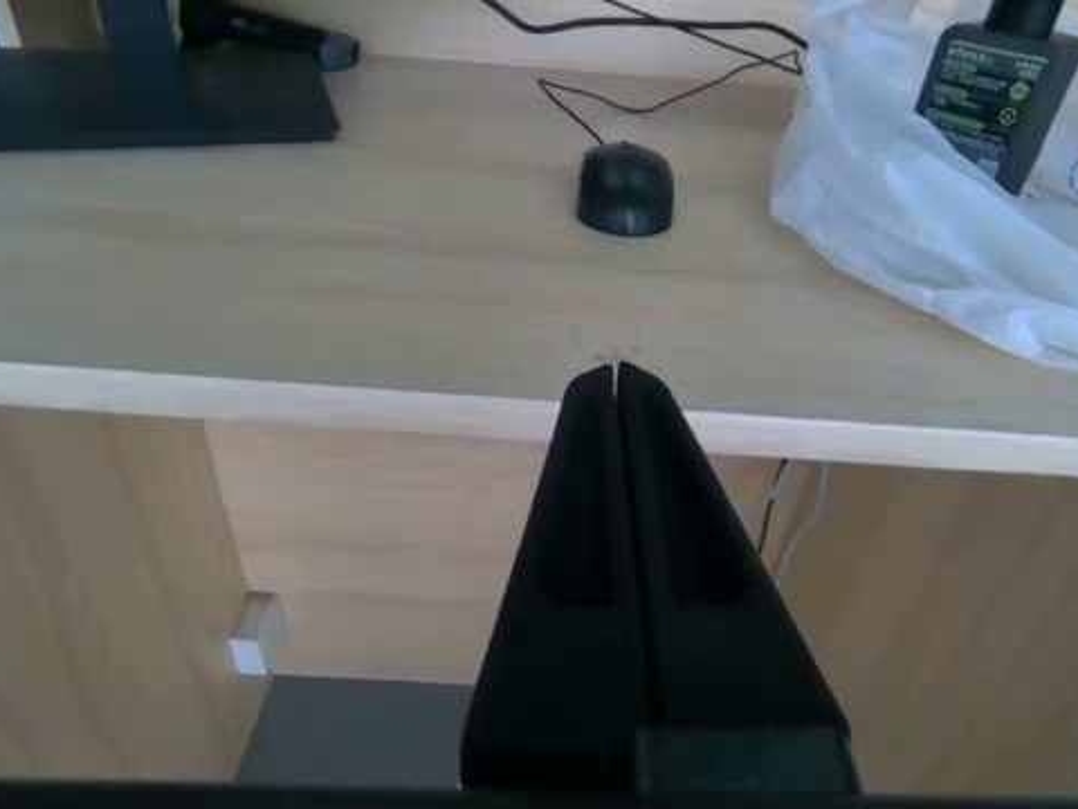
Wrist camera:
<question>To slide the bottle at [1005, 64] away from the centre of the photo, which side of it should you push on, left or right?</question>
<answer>left</answer>
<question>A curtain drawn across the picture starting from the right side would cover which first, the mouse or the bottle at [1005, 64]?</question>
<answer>the bottle</answer>
